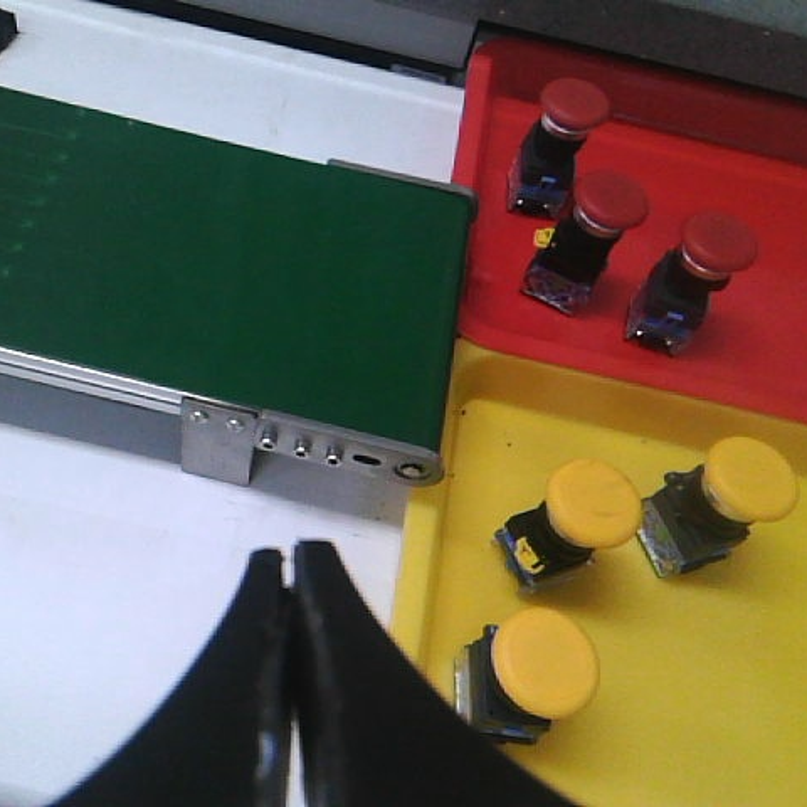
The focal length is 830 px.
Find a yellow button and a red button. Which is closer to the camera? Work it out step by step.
Yellow button: pixel (547, 664), depth ≈ 29.3 cm
Red button: pixel (572, 101), depth ≈ 45.4 cm
Depths: 29.3 < 45.4
Closer to the camera: yellow button
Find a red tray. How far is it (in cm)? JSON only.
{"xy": [740, 152], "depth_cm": 56.1}
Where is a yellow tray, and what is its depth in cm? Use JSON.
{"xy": [706, 713], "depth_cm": 36.3}
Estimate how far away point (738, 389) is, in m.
0.42
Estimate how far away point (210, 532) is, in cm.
38.7
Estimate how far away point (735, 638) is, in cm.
38.3
